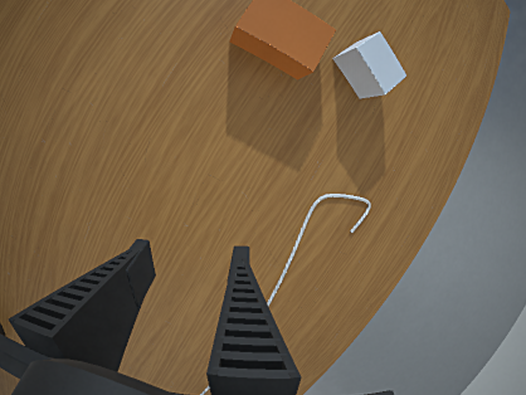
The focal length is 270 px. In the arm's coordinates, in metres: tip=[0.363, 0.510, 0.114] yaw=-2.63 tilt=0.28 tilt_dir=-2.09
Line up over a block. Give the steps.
Block: pixel (282, 33)
Going straight down, the gripper lands at: (193, 198)
Error right in the picture ≈ 0.061 m
Error up in the picture ≈ 0.135 m
Picture right, in the arm's axes = (cos(yaw), sin(yaw)) = (cos(-2.63), sin(-2.63)) = (-0.872, -0.490)
Picture up, in the arm's axes = (-sin(yaw), cos(yaw)) = (0.490, -0.872)
Move = error right × picture right + error up × picture up = 0.061 × (-0.872, -0.490) + 0.135 × (0.490, -0.872) = (0.013, -0.148) m
Target = tip + move = (0.363, 0.510) + (0.013, -0.148) = (0.376, 0.362) m
Length of the move = √(0.013² + (-0.148)²) = 0.149 m
Lined up before moving (within 0.02 m)? 0.149 ≥ 0.02, so no
